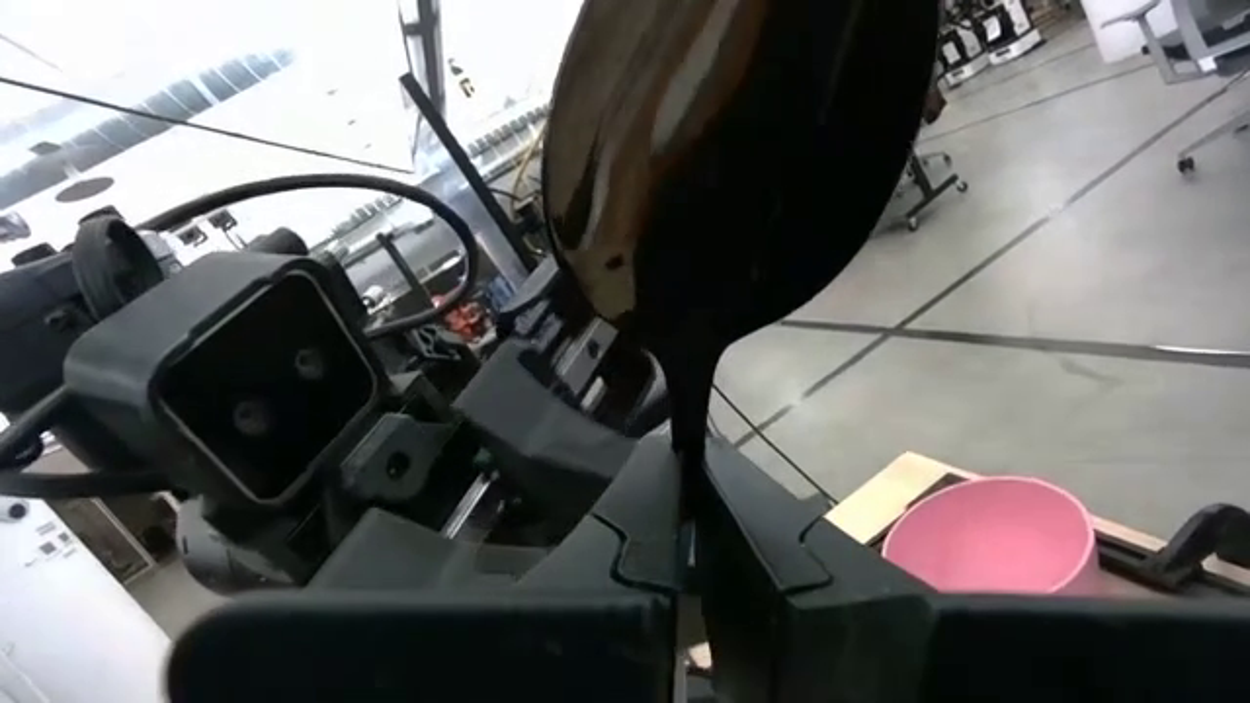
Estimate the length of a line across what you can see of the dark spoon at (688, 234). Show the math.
Physical span: about 4.3 cm
Opposite edges: (553, 234), (868, 234)
Span in pixels = 868 - 553 = 315 px
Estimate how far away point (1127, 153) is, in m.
3.558
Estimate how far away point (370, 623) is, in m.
0.036
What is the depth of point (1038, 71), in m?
5.601
